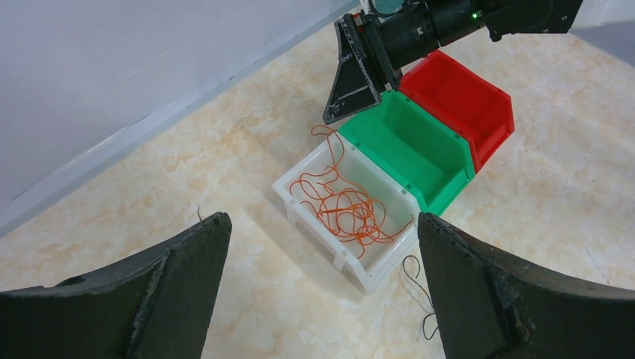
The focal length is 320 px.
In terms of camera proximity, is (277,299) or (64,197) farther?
(64,197)

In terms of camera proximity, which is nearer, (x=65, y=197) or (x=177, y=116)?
(x=65, y=197)

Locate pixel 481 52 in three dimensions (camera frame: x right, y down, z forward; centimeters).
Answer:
(31.7, -25.4, 64.3)

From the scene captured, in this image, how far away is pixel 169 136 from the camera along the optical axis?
525 millimetres

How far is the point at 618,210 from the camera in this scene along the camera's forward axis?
1.645 feet

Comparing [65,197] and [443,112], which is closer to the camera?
[65,197]

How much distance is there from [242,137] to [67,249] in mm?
288

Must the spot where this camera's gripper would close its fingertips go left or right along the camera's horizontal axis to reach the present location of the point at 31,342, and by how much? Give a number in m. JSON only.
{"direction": "left", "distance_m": 0.049}

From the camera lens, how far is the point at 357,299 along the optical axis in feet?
1.40

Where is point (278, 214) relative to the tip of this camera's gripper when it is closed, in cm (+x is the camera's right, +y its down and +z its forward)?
(-6.4, 3.2, 32.6)

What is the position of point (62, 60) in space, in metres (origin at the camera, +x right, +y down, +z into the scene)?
(-0.313, -0.144, 0.385)

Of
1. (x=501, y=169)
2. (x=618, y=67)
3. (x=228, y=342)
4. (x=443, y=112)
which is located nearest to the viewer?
(x=228, y=342)

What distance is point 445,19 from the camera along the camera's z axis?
330mm

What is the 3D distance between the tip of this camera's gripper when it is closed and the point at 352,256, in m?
0.24

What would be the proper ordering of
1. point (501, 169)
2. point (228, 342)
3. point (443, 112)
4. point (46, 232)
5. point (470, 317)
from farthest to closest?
point (443, 112) > point (501, 169) > point (46, 232) > point (228, 342) > point (470, 317)

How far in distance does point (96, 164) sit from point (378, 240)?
1.461 feet

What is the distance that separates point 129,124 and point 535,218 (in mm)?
658

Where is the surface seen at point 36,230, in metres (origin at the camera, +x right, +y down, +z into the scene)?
(-0.401, 0.072, 0.447)

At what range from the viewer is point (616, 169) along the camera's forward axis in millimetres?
534

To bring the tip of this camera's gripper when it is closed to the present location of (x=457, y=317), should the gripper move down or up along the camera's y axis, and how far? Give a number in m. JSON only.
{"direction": "down", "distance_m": 0.025}

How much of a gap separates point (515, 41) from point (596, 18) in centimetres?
43.2

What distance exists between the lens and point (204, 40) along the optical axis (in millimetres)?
513

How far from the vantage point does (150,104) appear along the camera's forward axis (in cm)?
52.4

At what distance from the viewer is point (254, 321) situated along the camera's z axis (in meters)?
0.41

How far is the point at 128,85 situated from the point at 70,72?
7.7 centimetres

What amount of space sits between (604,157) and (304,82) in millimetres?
534

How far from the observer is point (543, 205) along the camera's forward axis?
500 millimetres
